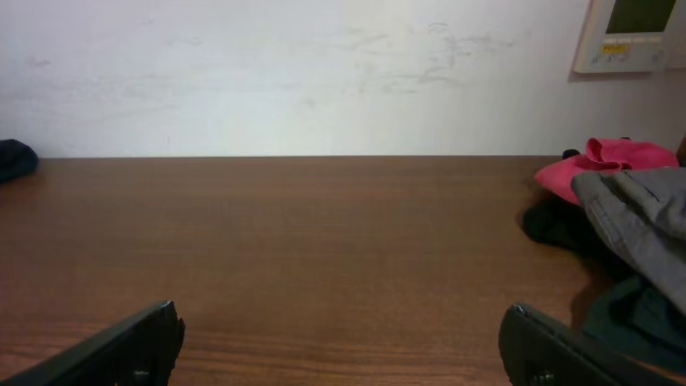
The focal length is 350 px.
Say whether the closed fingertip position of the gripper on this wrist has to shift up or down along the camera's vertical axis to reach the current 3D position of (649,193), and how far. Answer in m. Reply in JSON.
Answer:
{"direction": "up", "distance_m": 0.033}

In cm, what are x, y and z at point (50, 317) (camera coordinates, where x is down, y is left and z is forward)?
(11.8, 27.0, 32.2)

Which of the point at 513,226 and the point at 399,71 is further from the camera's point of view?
the point at 399,71

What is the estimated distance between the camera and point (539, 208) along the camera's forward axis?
17.22 inches

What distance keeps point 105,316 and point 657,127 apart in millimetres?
831

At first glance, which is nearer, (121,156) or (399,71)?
(399,71)

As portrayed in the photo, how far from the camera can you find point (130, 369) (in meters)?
0.074

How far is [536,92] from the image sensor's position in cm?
56.5

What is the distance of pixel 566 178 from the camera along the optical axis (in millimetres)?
449

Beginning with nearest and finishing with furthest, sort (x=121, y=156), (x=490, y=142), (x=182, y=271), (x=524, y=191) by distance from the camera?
(x=182, y=271)
(x=524, y=191)
(x=490, y=142)
(x=121, y=156)

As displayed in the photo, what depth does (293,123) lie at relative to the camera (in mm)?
612

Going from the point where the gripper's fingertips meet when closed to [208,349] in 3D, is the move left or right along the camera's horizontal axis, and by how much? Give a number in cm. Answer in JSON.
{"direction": "left", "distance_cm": 10.9}

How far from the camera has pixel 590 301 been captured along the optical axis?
32.1cm

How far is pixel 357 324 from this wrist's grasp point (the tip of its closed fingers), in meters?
0.228

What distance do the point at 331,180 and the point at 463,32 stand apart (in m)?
0.303

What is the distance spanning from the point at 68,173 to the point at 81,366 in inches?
27.58

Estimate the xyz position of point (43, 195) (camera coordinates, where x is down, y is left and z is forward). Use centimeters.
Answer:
(0.6, 45.9, 53.3)

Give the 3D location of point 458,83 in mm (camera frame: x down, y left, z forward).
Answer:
(-177, -193, 565)

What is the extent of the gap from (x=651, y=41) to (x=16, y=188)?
1.015 meters

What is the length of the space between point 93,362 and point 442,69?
1.908 ft

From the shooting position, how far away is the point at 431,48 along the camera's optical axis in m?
0.541

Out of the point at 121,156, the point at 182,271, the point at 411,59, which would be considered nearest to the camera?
the point at 182,271

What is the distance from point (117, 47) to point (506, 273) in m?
0.657

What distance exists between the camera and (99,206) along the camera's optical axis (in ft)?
1.646

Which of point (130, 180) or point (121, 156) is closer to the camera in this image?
point (130, 180)

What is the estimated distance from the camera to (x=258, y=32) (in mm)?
542

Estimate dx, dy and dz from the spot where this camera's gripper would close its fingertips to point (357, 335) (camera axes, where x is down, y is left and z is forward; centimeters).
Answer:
(8.8, -1.5, 20.2)
